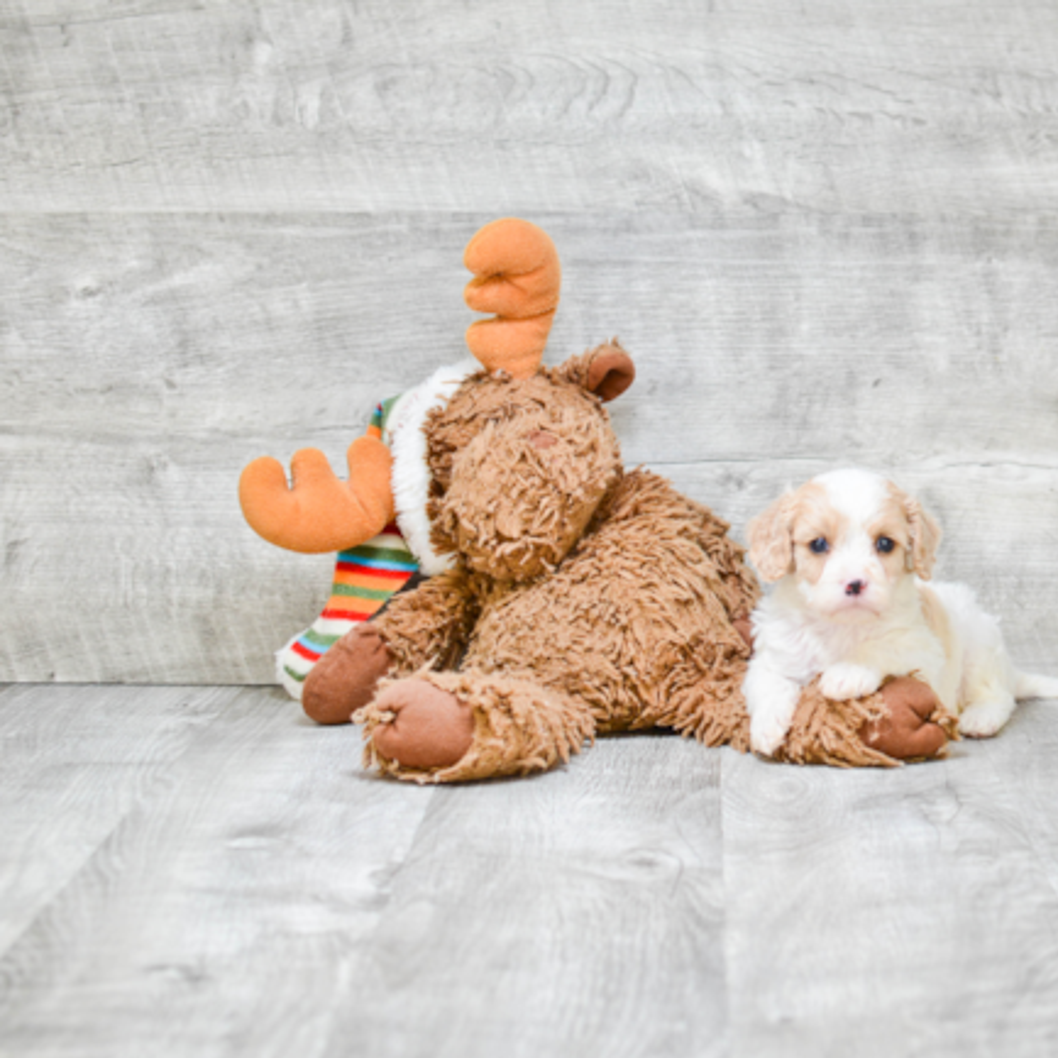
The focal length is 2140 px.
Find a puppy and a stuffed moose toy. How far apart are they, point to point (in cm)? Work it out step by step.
Puppy: at (871, 612), depth ~ 131.9 cm
Stuffed moose toy: at (529, 570), depth ~ 143.1 cm
Difference across the image ~ 22.0 cm
Depth difference = 143.1 - 131.9 = 11.2 cm
Straight-line distance = sqrt(difference across the image**2 + depth difference**2) = sqrt(22.0**2 + 11.2**2) = 24.7 cm
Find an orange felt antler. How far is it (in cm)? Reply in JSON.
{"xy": [511, 294], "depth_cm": 143.6}
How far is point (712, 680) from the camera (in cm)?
144.0
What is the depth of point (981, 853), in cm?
123.6
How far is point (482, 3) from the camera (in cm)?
151.4
